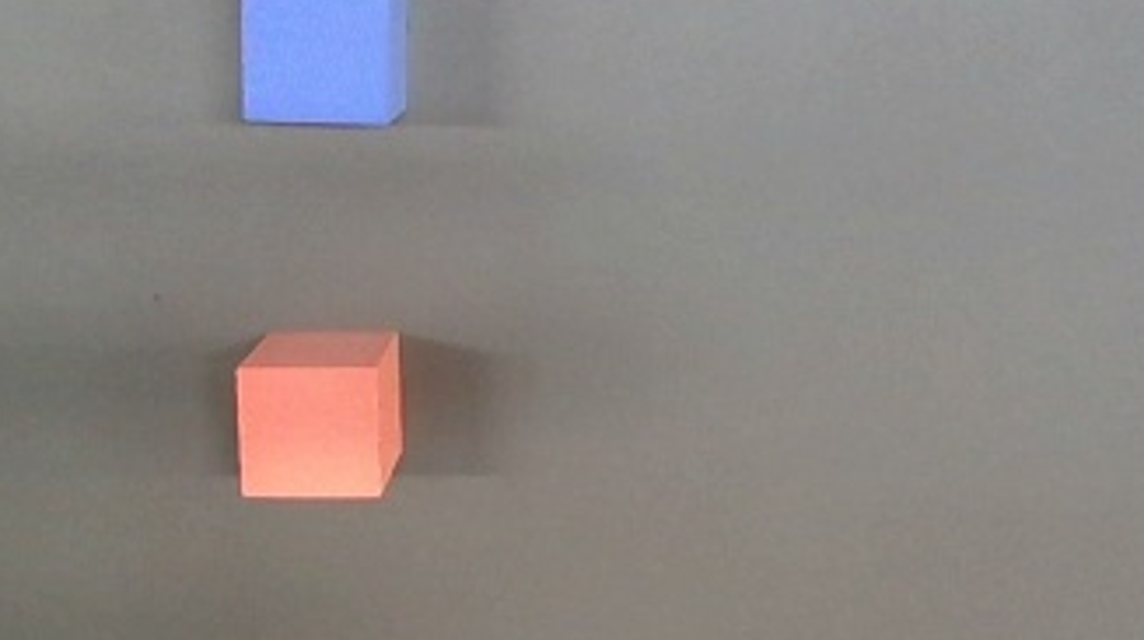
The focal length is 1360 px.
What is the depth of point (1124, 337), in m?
0.652
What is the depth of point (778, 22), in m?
0.622
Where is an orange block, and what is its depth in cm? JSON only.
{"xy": [323, 393], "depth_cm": 59.1}
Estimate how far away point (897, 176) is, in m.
0.637
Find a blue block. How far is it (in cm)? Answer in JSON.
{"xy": [323, 43], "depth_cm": 55.7}
